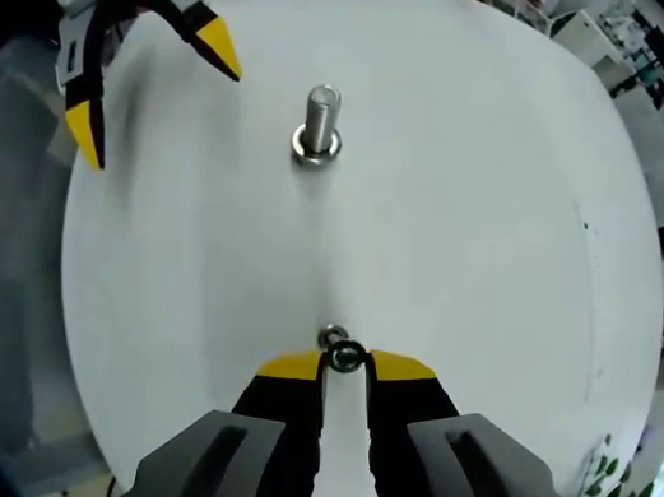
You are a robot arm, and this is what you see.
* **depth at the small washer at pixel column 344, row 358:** 12.5 centimeters
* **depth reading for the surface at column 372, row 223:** 19.3 centimeters
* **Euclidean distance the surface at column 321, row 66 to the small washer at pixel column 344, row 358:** 24.2 centimeters
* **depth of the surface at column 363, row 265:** 18.7 centimeters
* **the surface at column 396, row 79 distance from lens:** 22.2 centimeters
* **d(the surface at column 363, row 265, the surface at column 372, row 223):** 3.1 centimeters
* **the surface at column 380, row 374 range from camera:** 8.5 centimeters
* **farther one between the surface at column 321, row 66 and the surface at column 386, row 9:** the surface at column 386, row 9
